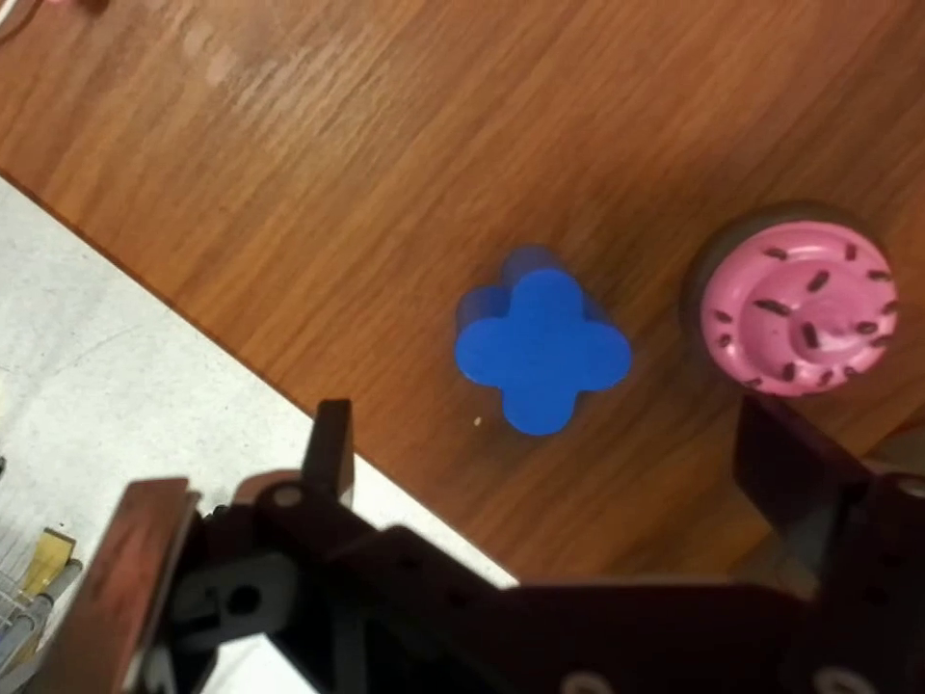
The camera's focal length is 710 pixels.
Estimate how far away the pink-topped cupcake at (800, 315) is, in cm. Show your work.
Actual span ≈ 4.0 cm
Edges: (762, 227), (832, 388)
Apparent span = √((832 − 762)² + (388 − 227)²) = 176 px
Depth = focal length × actual span / apparent span = 710 × 4.0 / 176 = 16.1 cm
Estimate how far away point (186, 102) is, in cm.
20.1
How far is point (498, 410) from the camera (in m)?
0.223
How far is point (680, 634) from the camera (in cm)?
8.7
